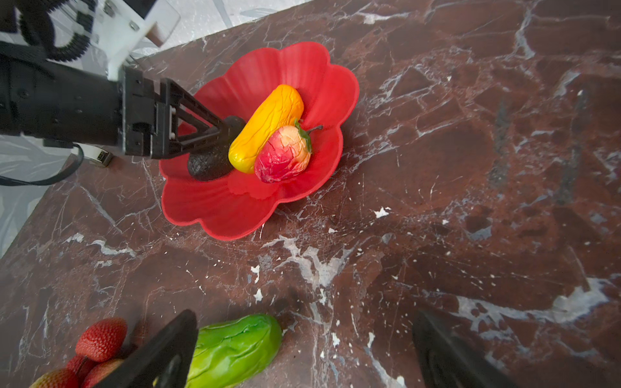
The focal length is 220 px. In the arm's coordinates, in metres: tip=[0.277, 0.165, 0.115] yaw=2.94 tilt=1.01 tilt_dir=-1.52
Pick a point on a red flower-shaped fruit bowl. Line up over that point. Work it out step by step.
Red flower-shaped fruit bowl: at (231, 204)
Where the gripper would land: (348, 320)
Error right in the image ≈ -0.124 m
Error up in the image ≈ 0.117 m
Image right, in the arm's axes = (cos(yaw), sin(yaw)) = (cos(2.94), sin(2.94)) = (-0.980, 0.200)
Image up, in the arm's axes = (-sin(yaw), cos(yaw)) = (-0.200, -0.980)
Move = error right · image right + error up · image up = -0.124 · (-0.980, 0.200) + 0.117 · (-0.200, -0.980) = (0.098, -0.139) m
New position = tip + move = (0.277, 0.165) + (0.098, -0.139) = (0.375, 0.026) m
Distance to move = √(0.098² + (-0.139)²) = 0.170 m
Lined up to begin with (within 0.02 m)? 0.170 ≥ 0.02, so no
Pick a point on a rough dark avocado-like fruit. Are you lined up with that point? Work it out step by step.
Rough dark avocado-like fruit: at (210, 165)
Where the gripper would land: (348, 320)
Error right in the image ≈ -0.142 m
Error up in the image ≈ 0.158 m
Image right, in the arm's axes = (cos(yaw), sin(yaw)) = (cos(2.94), sin(2.94)) = (-0.980, 0.200)
Image up, in the arm's axes = (-sin(yaw), cos(yaw)) = (-0.200, -0.980)
Move = error right · image right + error up · image up = -0.142 · (-0.980, 0.200) + 0.158 · (-0.200, -0.980) = (0.108, -0.183) m
New position = tip + move = (0.277, 0.165) + (0.108, -0.183) = (0.385, -0.018) m
Distance to move = √(0.108² + (-0.183)²) = 0.212 m
Lined up (within 0.02 m)? 0.212 ≥ 0.02, so no
